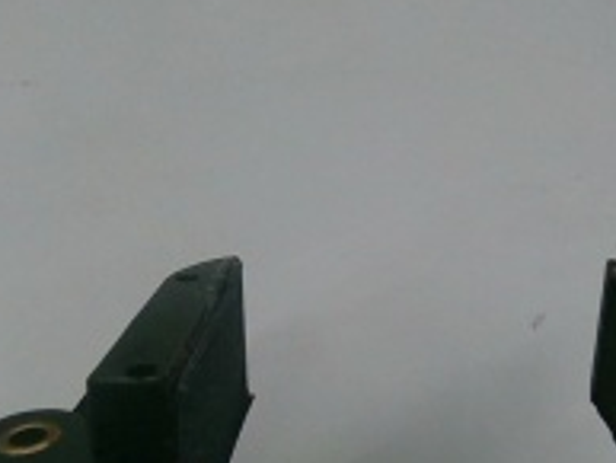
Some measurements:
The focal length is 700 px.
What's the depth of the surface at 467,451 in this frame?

12.7 cm

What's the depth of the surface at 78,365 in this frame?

13.7 cm

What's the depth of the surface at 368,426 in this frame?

13.0 cm

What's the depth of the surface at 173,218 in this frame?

16.8 cm

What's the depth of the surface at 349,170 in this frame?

18.3 cm

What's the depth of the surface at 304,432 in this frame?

12.9 cm

